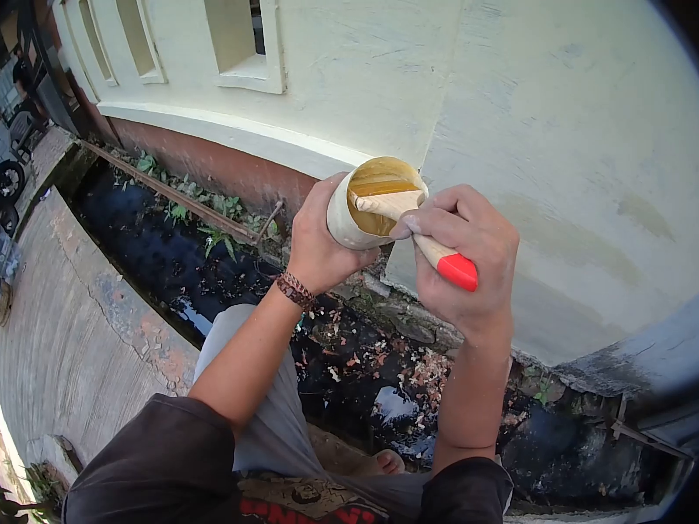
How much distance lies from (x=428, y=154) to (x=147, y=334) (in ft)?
2.841

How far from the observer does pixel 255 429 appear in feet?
0.971

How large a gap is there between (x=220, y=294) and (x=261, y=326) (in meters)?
0.858

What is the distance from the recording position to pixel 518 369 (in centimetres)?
82.9

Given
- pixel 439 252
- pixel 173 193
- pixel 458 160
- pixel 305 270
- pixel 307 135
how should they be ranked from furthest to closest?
pixel 173 193 > pixel 307 135 > pixel 458 160 > pixel 305 270 > pixel 439 252

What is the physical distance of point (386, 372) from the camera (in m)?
0.909

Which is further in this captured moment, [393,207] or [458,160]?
[458,160]

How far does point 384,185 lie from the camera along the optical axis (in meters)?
0.250

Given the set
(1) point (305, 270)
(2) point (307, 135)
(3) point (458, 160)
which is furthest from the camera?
(2) point (307, 135)

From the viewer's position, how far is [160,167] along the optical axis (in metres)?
1.034

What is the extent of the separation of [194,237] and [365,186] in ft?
3.850

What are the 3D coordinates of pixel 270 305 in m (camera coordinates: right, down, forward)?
(-0.085, 0.047, 0.279)

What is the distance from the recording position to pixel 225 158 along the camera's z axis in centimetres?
71.2

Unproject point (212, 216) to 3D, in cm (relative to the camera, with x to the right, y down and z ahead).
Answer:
(-42.7, -14.5, 76.1)

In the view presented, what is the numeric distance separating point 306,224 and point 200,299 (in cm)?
94.1

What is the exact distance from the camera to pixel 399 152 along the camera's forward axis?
1.440ft

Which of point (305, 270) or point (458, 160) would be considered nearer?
point (305, 270)

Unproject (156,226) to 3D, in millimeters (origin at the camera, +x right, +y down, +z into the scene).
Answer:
(-1025, -196, 1158)

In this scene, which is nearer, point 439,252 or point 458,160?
point 439,252

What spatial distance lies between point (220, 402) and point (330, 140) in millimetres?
481

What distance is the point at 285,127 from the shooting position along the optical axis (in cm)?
52.1

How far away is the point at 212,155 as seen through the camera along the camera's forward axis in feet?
2.407

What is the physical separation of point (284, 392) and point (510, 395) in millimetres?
995
